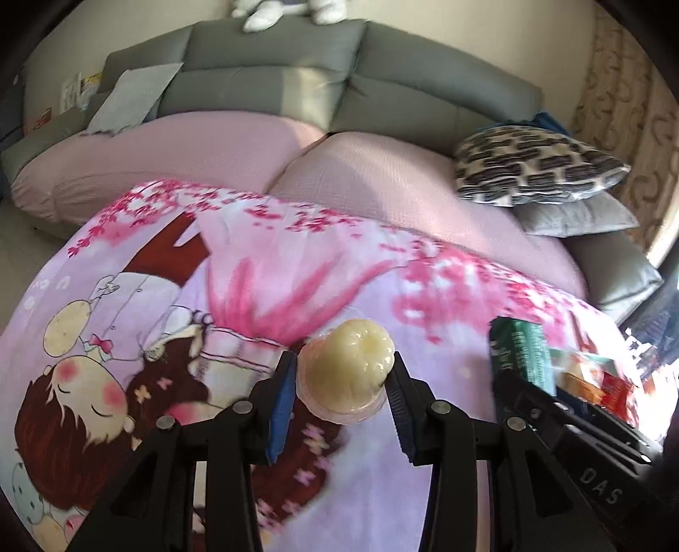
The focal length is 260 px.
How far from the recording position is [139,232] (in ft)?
0.766

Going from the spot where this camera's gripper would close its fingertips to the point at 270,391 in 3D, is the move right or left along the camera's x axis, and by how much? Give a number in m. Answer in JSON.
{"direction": "left", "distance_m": 0.023}

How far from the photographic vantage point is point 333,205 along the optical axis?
38.0 cm

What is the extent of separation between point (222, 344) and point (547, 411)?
21.5cm

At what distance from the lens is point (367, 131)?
2.442ft

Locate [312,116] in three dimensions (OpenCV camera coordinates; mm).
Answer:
(-87, -594, 731)

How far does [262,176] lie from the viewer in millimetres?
439

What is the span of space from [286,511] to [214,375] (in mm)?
110

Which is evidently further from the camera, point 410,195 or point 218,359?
point 410,195

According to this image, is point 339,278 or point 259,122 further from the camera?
point 259,122

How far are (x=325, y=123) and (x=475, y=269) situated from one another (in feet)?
2.442

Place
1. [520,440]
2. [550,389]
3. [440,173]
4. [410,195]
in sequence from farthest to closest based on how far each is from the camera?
1. [440,173]
2. [410,195]
3. [550,389]
4. [520,440]

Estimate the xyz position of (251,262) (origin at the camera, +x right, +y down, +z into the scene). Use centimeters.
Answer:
(-8.6, -2.9, 24.5)

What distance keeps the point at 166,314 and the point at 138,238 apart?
12.1 cm

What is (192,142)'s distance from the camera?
47.6cm

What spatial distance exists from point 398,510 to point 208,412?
0.150m

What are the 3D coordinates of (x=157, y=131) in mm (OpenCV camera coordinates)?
(-534, -473, 519)

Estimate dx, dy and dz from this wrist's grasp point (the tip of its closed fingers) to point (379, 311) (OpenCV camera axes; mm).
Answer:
(39, -17, 113)

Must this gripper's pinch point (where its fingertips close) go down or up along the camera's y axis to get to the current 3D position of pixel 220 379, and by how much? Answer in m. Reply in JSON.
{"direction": "down", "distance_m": 0.029}

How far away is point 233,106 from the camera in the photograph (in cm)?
68.4

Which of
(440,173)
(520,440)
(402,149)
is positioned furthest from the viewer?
(402,149)

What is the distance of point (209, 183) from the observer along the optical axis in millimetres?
377

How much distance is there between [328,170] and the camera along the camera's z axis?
43.8 cm

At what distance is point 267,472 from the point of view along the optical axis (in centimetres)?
13.6

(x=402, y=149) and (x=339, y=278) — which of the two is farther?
(x=402, y=149)

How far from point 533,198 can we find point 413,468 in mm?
529

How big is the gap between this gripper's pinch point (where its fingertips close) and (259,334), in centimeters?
9.5
